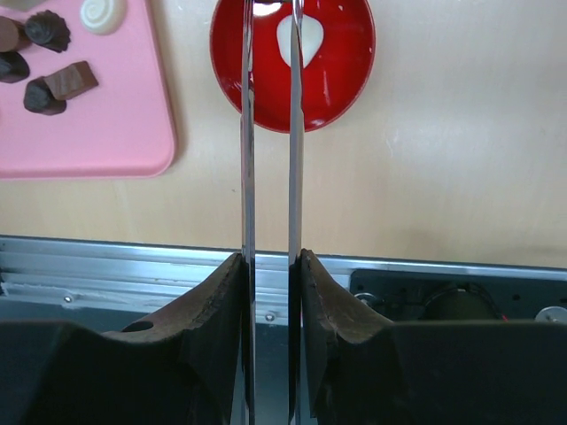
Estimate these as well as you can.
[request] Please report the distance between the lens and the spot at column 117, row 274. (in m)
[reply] Depth: 0.38 m.
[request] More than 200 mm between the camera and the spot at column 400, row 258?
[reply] yes
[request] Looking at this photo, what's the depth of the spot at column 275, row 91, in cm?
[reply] 26 cm from the camera.
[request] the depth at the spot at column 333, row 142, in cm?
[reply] Roughly 28 cm from the viewpoint.
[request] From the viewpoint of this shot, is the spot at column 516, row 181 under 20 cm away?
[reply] no
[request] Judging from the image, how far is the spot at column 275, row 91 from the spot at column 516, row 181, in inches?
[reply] ~8 in
